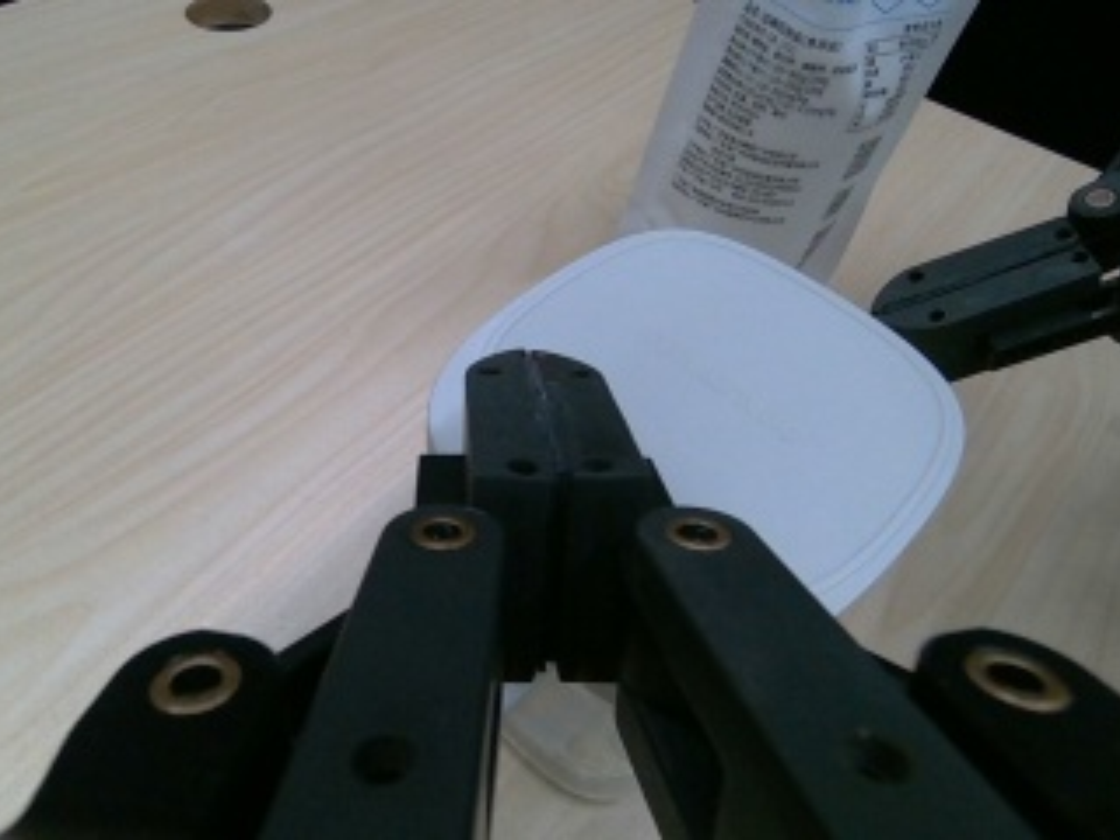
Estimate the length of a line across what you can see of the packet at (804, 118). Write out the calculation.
Actual size ≈ 7.6 cm
Edges: (676, 74), (891, 149)
Size in pixels = √((891 - 676)² + (149 - 74)²) = 228 px
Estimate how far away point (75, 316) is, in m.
0.28
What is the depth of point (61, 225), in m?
0.31
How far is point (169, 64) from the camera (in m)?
0.40
